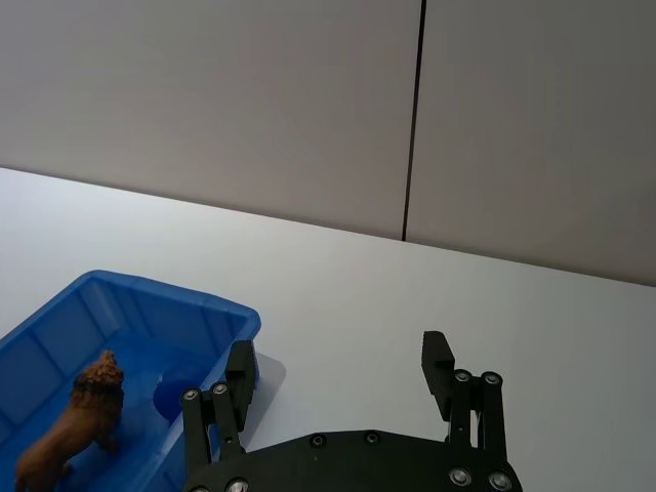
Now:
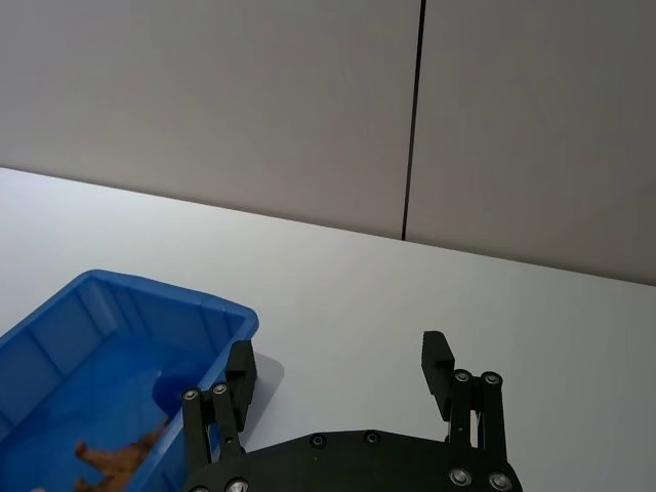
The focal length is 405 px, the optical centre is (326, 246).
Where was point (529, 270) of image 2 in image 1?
[529, 270]
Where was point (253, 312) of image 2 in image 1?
[255, 312]
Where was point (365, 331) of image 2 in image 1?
[366, 332]
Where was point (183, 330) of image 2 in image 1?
[185, 331]
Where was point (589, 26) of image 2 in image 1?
[589, 28]
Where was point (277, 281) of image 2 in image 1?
[278, 281]
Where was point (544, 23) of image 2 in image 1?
[545, 25]
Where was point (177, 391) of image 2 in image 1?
[178, 391]
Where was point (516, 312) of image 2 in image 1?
[516, 312]
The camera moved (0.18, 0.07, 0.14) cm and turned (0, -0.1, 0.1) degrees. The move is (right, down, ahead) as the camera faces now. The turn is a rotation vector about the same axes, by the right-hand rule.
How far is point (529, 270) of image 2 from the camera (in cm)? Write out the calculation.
In image 1: (529, 270)
Lens distortion: small
With the camera's turn undone = (529, 270) rotated by (0, 0.1, -0.1) degrees = (530, 270)
Shift in x = 530 − 529 = 1 px, too small to triangulate
Estimated depth ≈ 44.2 cm
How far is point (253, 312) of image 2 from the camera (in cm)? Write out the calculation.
In image 1: (255, 312)
Lens distortion: small
With the camera's turn undone = (255, 312) rotated by (0, 0.1, -0.1) degrees = (256, 312)
Shift in x = 256 − 253 = 3 px, too small to triangulate
Estimated depth ≈ 31.1 cm
